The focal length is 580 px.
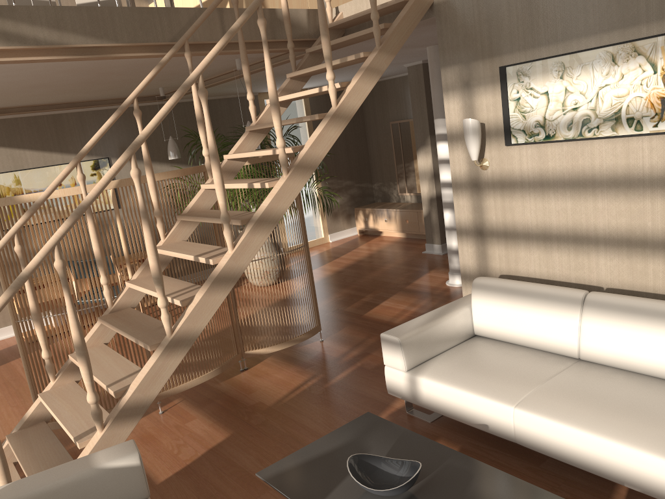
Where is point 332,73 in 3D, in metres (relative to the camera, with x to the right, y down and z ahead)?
(0.00, -1.03, 3.38)

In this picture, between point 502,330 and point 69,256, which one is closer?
point 502,330

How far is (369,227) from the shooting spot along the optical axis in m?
9.17

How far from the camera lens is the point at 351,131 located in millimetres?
9348

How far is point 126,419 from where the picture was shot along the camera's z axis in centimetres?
276

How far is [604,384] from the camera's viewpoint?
276 cm

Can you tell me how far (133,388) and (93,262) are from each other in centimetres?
123

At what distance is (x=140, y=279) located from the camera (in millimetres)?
3633

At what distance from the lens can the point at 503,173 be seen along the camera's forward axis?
3.75m

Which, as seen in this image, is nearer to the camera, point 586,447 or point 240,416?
point 586,447

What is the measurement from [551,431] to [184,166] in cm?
615

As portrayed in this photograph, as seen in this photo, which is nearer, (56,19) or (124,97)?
(56,19)

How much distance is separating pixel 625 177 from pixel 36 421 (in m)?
3.63

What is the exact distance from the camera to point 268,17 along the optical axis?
14.1 feet

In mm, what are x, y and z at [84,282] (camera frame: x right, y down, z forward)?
(-1592, 211, 3702)

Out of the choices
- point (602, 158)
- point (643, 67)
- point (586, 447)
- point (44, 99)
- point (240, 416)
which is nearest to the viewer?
point (586, 447)

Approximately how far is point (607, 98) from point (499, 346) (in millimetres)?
1497

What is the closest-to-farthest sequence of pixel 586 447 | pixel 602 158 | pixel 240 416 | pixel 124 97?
1. pixel 586 447
2. pixel 602 158
3. pixel 240 416
4. pixel 124 97

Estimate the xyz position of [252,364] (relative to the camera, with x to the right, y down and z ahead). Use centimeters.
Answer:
(-65, 94, 468)

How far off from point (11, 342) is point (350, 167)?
5440mm

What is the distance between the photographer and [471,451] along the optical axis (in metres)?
3.06

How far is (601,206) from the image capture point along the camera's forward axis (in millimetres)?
3294

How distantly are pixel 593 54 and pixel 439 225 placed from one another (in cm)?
430
